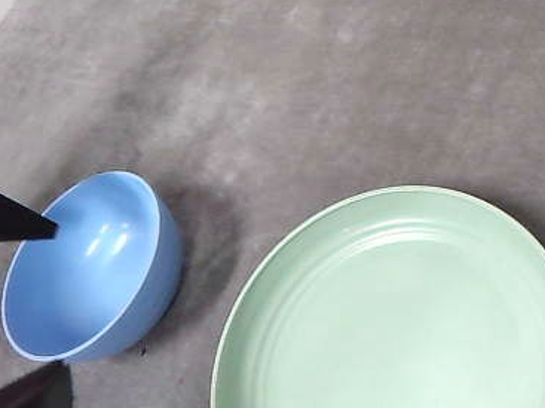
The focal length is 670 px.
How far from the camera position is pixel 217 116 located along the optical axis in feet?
1.772

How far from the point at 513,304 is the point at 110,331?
0.231m

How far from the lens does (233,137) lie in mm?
517

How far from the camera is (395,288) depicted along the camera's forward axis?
0.370 metres

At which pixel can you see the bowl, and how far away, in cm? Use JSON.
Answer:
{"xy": [98, 267], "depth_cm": 50.8}

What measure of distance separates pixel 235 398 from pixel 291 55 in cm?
27.5

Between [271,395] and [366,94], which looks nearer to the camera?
[271,395]

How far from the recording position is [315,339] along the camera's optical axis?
0.381 metres

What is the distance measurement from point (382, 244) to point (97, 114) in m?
0.353

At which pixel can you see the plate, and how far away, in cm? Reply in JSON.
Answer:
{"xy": [394, 377], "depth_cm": 34.6}

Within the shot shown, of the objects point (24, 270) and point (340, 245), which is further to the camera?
point (24, 270)

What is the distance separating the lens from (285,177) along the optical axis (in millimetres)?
467

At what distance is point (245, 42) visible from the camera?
0.567 meters

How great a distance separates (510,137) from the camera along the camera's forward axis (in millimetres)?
386

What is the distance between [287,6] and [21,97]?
1.077ft

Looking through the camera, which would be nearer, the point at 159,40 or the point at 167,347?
the point at 167,347

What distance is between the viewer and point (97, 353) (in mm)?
418

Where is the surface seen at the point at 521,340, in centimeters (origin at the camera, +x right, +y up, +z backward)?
(12.1, -6.7, -31.8)

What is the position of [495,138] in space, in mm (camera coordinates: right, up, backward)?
(132, 39, -390)
